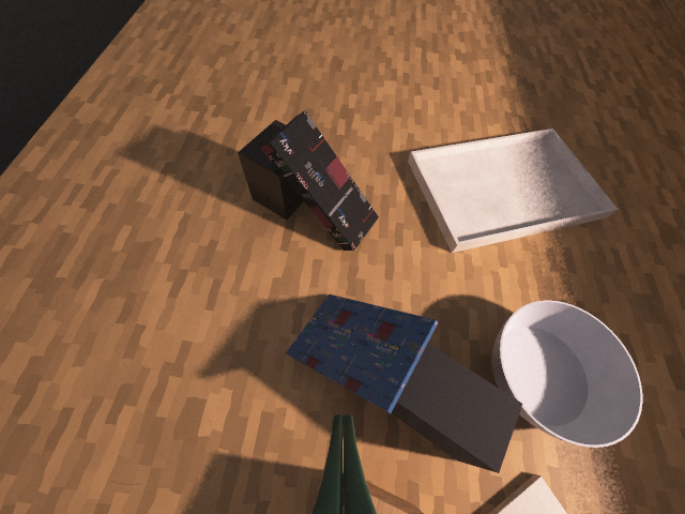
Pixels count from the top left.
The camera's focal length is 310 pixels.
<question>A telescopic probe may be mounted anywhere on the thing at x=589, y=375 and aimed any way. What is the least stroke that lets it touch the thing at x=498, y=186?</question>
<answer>9.3 centimetres</answer>
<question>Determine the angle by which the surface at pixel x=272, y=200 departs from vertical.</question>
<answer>0°</answer>
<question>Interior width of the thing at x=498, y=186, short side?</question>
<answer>14.5 centimetres</answer>
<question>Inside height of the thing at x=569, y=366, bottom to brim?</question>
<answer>4.3 centimetres</answer>
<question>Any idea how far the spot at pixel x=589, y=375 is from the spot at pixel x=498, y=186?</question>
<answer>24.7 centimetres</answer>
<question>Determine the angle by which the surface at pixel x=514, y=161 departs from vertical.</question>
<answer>90°</answer>
